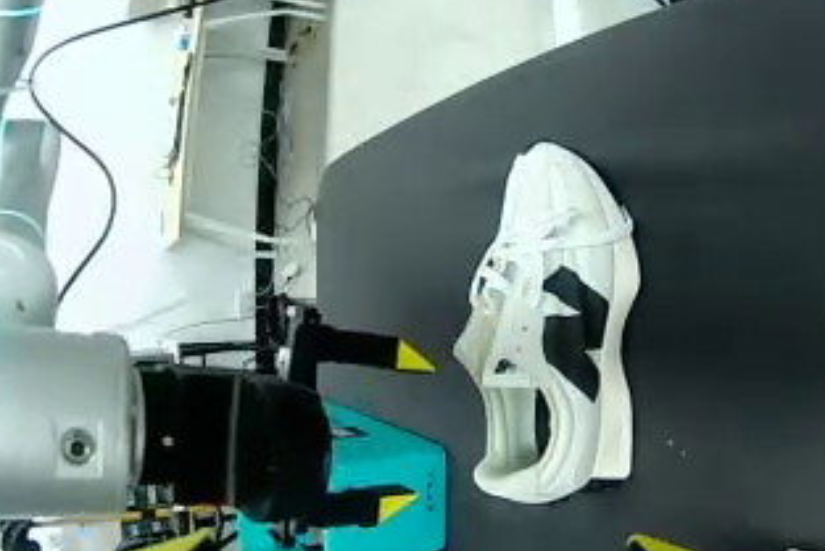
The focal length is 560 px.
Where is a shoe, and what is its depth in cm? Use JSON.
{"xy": [557, 351], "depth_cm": 39.3}
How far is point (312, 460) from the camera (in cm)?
25.5
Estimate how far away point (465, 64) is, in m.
1.774
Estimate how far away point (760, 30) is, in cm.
28.8
